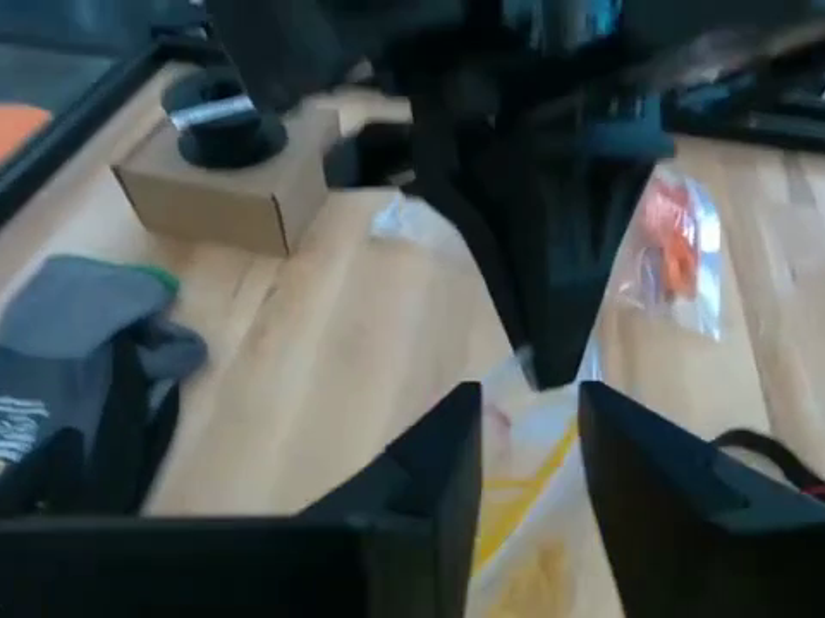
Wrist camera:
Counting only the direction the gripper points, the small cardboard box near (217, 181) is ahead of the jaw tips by 24.5 cm.
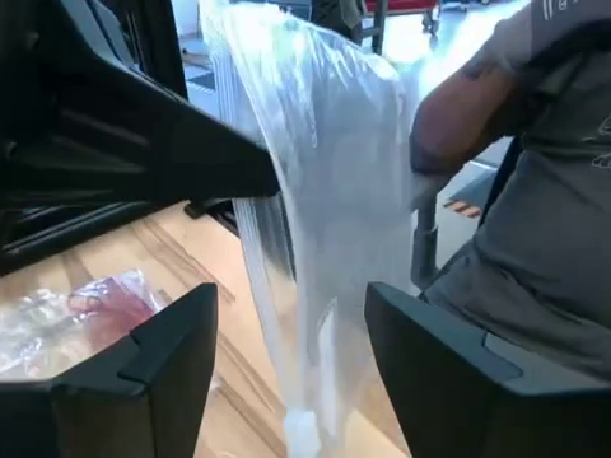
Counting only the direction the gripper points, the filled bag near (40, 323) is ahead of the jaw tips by 18.6 cm.
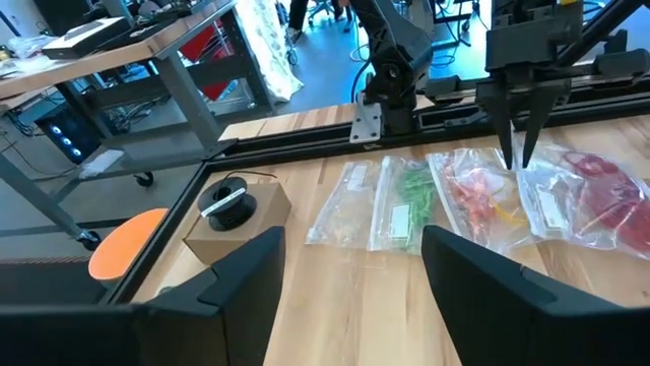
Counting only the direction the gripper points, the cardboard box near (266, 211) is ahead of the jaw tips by 28.9 cm.
